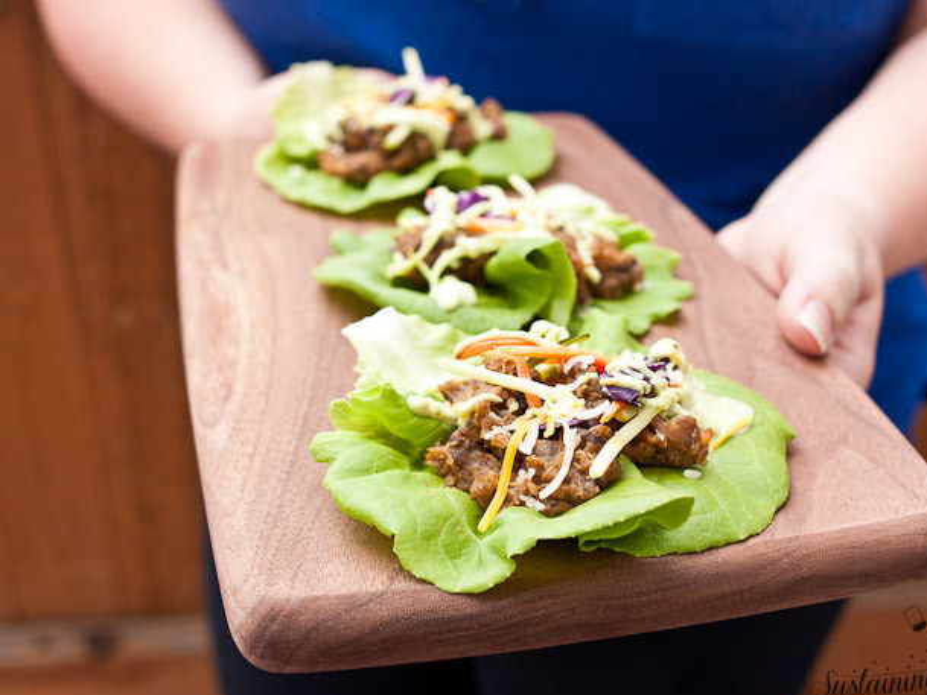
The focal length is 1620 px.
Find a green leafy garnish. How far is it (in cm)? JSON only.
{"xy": [452, 514], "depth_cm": 48.4}
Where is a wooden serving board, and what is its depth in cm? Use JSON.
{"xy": [550, 589], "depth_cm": 46.7}
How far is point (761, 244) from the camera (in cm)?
64.9
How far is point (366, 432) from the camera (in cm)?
52.0
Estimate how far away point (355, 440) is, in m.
0.512
